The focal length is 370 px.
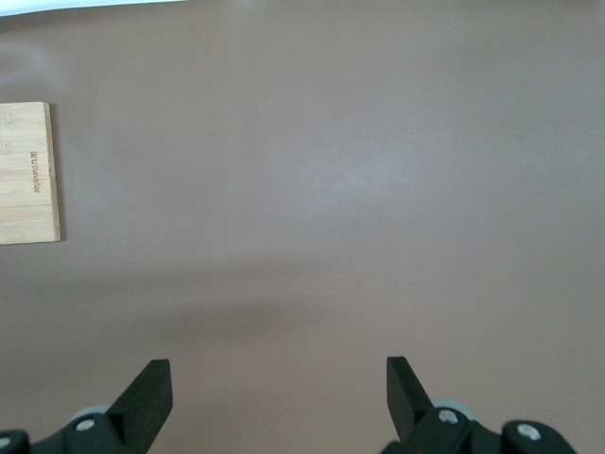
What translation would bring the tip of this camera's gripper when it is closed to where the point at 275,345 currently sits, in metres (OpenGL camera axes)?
(-0.041, -0.149, -0.487)

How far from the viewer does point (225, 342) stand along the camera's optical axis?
25.63 inches

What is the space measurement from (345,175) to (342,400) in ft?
1.319

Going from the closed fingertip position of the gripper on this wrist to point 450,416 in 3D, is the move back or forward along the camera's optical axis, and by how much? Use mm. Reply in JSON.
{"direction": "back", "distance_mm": 56}

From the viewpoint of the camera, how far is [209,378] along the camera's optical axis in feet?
2.145

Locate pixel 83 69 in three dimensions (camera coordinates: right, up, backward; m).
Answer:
(-0.383, 0.276, -0.628)

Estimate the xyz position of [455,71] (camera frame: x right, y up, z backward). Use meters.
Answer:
(0.260, 0.271, -0.627)

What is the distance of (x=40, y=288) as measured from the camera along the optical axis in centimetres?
64.7

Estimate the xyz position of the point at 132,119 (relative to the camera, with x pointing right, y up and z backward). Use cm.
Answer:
(-29.9, 18.9, -63.2)

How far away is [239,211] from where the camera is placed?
640 millimetres

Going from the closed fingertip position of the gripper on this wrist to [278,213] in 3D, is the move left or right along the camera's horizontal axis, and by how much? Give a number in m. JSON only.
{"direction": "left", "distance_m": 0.035}

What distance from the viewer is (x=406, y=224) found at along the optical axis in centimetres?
64.0

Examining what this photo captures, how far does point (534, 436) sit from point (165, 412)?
13.7cm

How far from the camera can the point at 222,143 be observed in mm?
634

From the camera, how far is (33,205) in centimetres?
62.6

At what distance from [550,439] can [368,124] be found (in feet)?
1.935

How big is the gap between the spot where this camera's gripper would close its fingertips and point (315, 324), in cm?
49.9

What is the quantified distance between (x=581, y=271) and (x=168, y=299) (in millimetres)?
735

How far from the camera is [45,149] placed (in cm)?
62.2

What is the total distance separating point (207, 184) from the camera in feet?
2.093

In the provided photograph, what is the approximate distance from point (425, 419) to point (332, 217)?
535mm

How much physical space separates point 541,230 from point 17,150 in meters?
0.920
